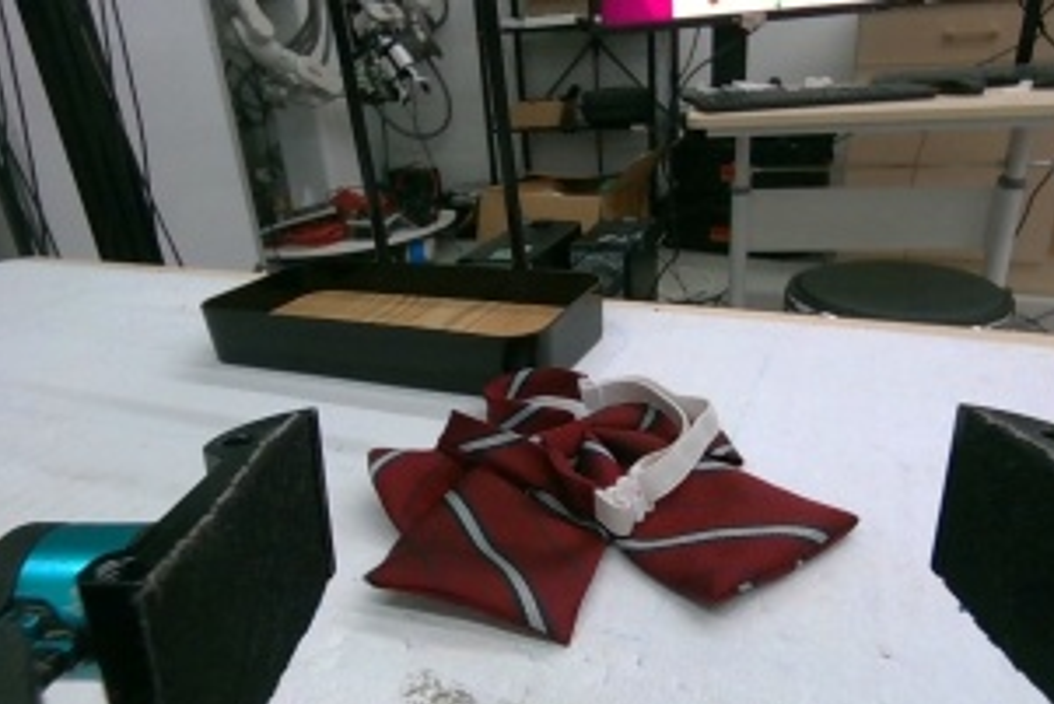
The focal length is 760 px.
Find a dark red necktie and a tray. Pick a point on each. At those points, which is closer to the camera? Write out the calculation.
Dark red necktie: at (495, 499), depth: about 24.5 cm
Tray: at (411, 341), depth: about 34.3 cm
Compare the depths: 24.5 < 34.3
Answer: dark red necktie
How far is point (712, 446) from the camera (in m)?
0.271
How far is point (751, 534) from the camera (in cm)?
22.4
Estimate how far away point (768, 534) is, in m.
0.223
